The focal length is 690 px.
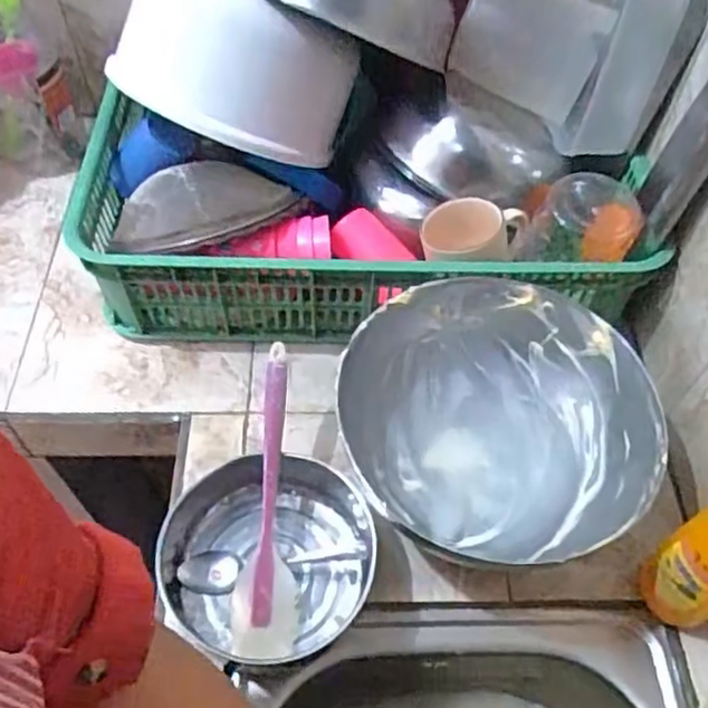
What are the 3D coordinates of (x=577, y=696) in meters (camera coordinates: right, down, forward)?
(0.208, 0.318, 0.643)

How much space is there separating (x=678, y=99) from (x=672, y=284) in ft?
0.601

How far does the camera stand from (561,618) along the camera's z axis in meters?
0.640

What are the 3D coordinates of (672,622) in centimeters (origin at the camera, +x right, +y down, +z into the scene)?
(27.9, 23.5, 60.7)

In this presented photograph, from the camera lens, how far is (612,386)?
2.162ft

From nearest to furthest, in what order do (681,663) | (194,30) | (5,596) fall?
(5,596), (681,663), (194,30)

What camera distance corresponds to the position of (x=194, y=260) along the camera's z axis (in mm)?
662

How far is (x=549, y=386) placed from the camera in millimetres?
700

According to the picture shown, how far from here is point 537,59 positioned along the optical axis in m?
0.833

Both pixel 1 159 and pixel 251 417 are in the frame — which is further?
pixel 1 159

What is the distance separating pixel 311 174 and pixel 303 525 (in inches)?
14.73

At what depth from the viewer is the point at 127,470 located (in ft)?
2.623

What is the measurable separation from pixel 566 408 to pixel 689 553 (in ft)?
0.608

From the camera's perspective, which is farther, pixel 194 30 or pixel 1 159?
pixel 1 159

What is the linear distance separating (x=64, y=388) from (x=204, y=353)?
0.153 metres

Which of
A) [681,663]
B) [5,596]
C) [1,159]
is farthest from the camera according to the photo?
[1,159]

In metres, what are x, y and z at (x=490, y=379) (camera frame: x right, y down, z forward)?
(0.140, 0.026, 0.712)

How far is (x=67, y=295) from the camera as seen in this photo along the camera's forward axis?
0.803 m

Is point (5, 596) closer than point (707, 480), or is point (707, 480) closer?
point (5, 596)

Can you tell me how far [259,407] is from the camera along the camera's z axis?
2.414ft

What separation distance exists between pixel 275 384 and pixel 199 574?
0.183 metres

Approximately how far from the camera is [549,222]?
70.1 cm

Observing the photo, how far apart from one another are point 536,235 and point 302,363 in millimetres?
288
